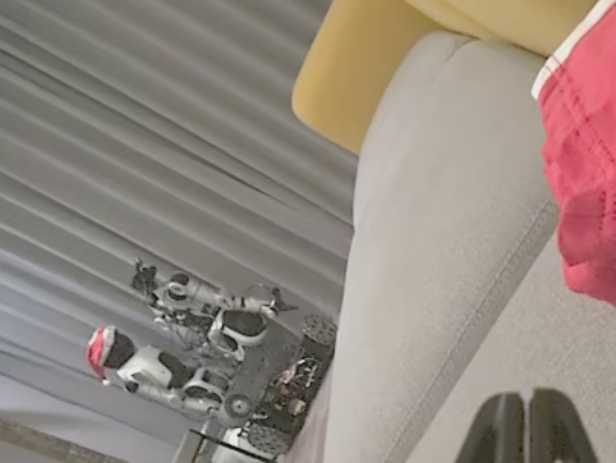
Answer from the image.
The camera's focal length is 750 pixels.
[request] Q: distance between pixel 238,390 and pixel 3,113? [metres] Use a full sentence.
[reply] A straight line from pixel 238,390 to pixel 3,113 would be 1.684 metres long.
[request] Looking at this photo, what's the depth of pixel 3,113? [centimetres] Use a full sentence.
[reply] Pixel 3,113 has a depth from the camera of 408.0 centimetres.
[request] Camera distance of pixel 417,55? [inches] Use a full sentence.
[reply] Measured from the camera, pixel 417,55 is 96.6 inches away.
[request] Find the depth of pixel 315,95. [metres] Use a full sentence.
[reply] In camera coordinates, pixel 315,95 has a depth of 3.095 metres.
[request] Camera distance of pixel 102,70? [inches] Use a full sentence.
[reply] In this image, the depth of pixel 102,70 is roughly 156.6 inches.
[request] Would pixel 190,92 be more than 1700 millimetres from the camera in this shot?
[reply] yes
